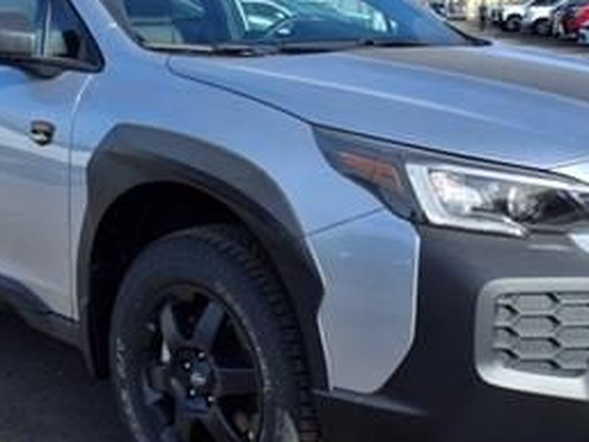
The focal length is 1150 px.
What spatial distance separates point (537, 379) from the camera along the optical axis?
2641 mm

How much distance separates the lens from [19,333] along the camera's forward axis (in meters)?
5.10

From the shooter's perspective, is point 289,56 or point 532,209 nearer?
point 532,209

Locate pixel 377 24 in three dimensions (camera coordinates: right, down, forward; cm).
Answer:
(29, -70, 405)

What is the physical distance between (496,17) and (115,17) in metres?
50.4

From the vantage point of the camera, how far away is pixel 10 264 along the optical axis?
12.3ft

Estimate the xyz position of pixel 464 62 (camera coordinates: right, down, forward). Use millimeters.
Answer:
(519, -485, 3518)

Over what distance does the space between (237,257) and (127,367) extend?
639 mm

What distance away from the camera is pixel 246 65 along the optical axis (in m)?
3.23

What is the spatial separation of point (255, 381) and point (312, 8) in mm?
1504

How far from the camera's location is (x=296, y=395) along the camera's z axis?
116 inches

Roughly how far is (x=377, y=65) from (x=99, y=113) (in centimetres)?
82

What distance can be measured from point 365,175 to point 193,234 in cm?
61

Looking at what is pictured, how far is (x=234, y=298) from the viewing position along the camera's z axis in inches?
118

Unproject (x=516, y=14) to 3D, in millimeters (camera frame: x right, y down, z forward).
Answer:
(9246, -8589, 47754)

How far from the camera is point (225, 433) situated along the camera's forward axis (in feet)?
10.6

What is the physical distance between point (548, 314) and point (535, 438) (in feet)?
0.98

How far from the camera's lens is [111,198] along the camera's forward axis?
129 inches

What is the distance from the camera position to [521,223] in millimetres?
2636

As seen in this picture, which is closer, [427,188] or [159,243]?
[427,188]

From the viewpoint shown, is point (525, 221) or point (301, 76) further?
point (301, 76)
